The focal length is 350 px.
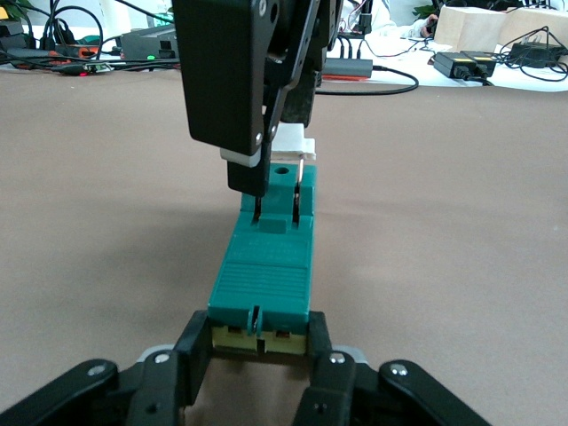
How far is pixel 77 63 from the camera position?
2.022 feet

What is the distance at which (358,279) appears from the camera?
0.198m

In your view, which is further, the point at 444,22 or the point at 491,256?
the point at 444,22

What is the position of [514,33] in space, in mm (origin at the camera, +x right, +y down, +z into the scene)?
(560, -451, 838)

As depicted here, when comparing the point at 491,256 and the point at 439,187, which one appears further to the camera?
the point at 439,187

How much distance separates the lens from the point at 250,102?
126 mm

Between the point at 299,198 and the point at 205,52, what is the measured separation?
0.095m

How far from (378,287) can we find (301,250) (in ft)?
0.177

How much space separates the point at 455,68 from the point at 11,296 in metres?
0.719

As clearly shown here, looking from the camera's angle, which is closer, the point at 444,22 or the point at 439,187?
the point at 439,187

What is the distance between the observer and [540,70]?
2.242ft

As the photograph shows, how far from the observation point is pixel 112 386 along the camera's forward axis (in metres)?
0.107

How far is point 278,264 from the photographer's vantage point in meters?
0.164

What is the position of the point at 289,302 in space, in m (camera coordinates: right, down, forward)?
(0.001, 0.036, 0.146)

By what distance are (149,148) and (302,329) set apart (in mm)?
273

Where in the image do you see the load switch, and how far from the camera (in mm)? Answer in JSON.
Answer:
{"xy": [262, 266], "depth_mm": 162}

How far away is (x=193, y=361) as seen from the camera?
0.418ft

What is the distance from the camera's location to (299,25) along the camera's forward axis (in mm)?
140
